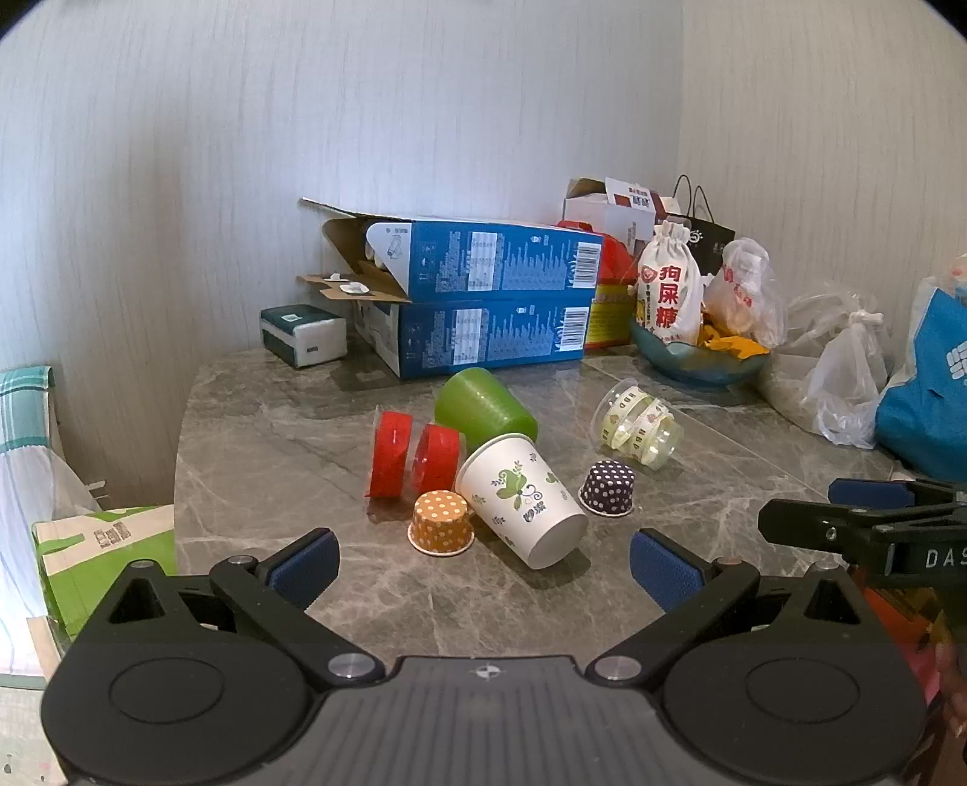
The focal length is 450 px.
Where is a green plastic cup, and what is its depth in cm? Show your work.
Position in the image: (475, 405)
Edges: (466, 437), (509, 391)
Apparent size = √((509 − 466)² + (437 − 391)²) = 63 px
Physical size ≈ 5.9 cm
Distance = focal length × physical size ÷ apparent size = 450 × 5.9 ÷ 63 = 42.1 cm
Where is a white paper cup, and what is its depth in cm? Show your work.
Position in the image: (505, 481)
Edges: (478, 449), (572, 549)
Apparent size = √((572 − 478)² + (549 − 449)²) = 137 px
Physical size ≈ 9.5 cm
Distance = focal length × physical size ÷ apparent size = 450 × 9.5 ÷ 137 = 31.2 cm
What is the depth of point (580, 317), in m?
0.67
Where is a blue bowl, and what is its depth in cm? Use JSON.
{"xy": [689, 364], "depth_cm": 60.1}
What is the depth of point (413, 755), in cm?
4.2
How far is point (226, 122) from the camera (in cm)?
48.3
